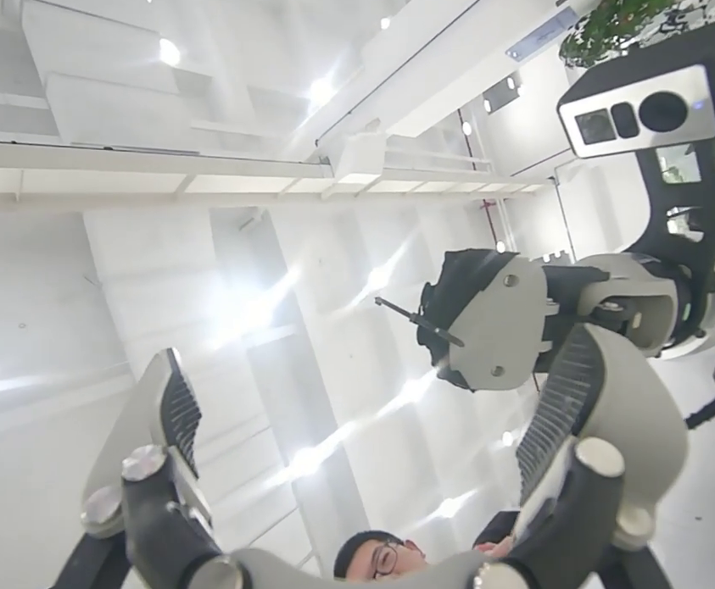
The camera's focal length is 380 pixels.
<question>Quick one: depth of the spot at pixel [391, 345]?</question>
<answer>From where the picture was taken, the spot at pixel [391, 345] is about 582.9 cm away.</answer>
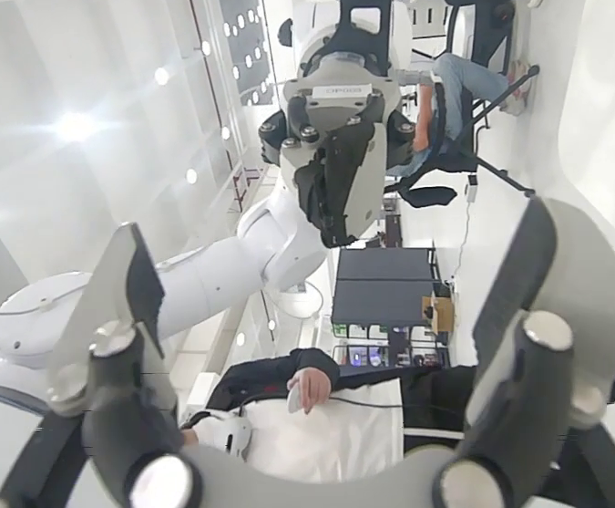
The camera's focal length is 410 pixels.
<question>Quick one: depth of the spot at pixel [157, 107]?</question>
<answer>From where the picture was taken, the spot at pixel [157, 107] is about 549.6 cm away.</answer>
